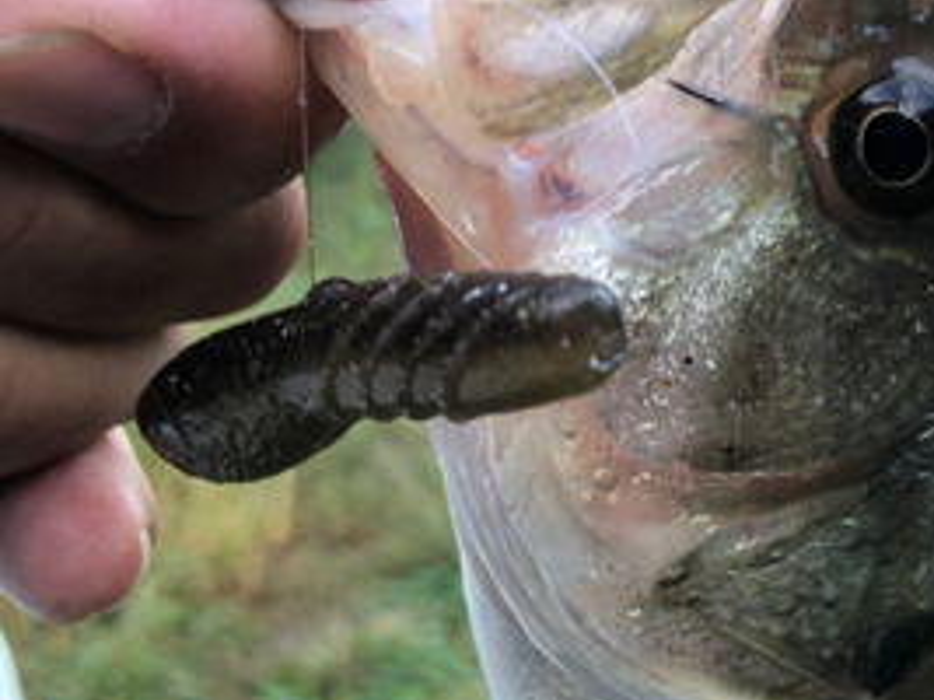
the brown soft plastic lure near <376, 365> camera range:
6.4 inches.
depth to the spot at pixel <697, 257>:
7.6 inches.
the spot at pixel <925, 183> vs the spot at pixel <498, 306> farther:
The spot at pixel <925, 183>.
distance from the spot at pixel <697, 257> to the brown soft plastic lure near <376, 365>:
1.8 inches.
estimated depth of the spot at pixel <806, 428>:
7.8 inches.
